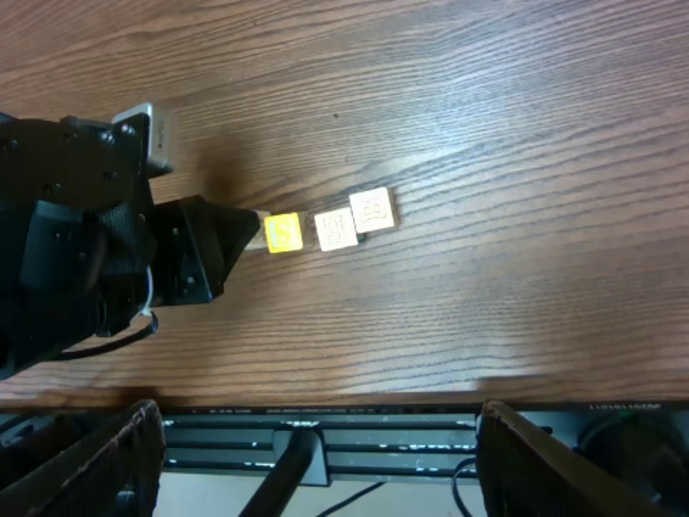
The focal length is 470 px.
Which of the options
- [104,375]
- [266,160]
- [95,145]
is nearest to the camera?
[95,145]

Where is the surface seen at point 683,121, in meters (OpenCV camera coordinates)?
(0.229, -0.093, 0.326)

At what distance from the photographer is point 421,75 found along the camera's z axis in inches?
14.34

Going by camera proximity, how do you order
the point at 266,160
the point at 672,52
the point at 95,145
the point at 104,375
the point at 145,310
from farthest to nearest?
the point at 104,375
the point at 266,160
the point at 672,52
the point at 145,310
the point at 95,145

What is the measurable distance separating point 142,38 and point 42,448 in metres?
0.390

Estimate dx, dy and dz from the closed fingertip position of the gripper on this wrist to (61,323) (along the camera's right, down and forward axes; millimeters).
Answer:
(-128, -4, 116)

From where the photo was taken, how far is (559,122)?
0.345 metres

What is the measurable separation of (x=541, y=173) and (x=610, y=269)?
0.086 m

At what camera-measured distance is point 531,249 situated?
36.0 centimetres

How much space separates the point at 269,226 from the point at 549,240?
217 millimetres

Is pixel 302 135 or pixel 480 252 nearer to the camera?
pixel 480 252

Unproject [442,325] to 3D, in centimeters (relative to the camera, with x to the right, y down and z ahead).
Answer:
(7.9, 5.4, 38.4)

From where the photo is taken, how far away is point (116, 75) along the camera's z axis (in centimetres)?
43.1

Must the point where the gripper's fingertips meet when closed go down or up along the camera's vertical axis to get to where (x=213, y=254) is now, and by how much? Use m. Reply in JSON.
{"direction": "up", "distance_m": 0.037}

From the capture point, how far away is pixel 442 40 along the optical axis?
14.07 inches

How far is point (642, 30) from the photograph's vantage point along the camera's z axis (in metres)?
0.326

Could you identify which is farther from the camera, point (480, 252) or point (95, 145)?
point (480, 252)

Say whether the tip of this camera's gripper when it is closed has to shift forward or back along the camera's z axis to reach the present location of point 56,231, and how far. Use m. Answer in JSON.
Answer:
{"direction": "forward", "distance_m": 0.079}

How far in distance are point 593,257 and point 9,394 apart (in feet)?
2.026

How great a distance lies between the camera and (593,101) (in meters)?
0.338

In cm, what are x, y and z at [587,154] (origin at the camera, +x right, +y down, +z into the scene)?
(17.4, -7.5, 34.3)

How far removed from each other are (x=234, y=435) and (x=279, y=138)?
27.1 cm

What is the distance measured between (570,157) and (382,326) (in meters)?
0.193

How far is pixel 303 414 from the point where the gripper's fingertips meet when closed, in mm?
331

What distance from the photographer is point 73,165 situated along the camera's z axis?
18.8cm

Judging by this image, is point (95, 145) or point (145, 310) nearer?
point (95, 145)

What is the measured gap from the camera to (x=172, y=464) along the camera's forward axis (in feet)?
1.471
